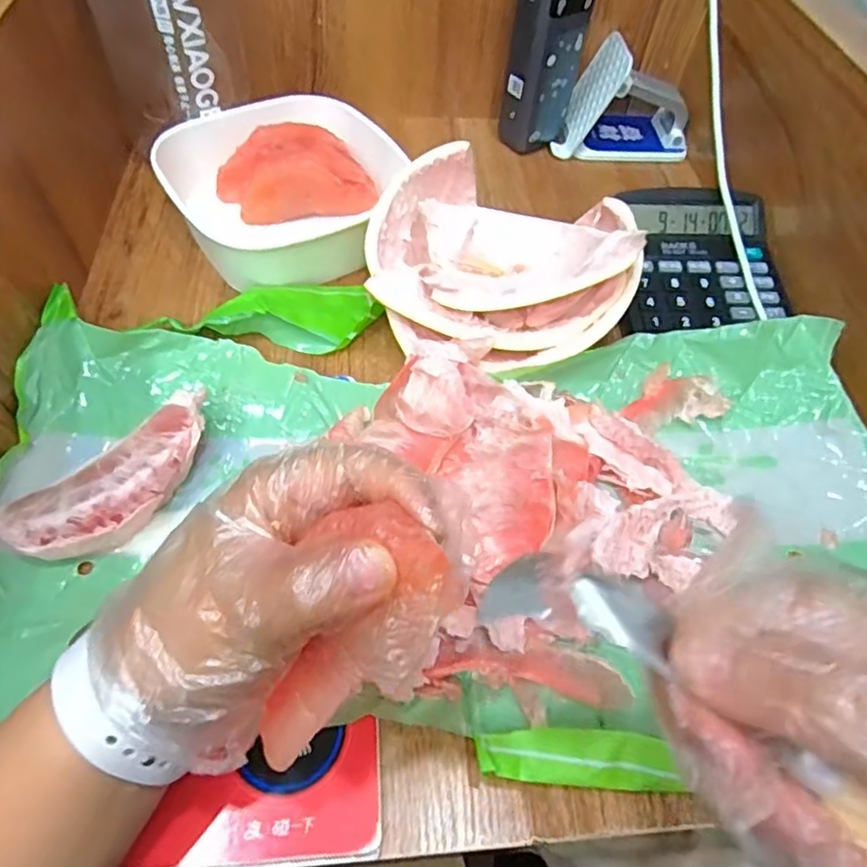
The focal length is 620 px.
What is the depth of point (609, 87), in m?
0.51
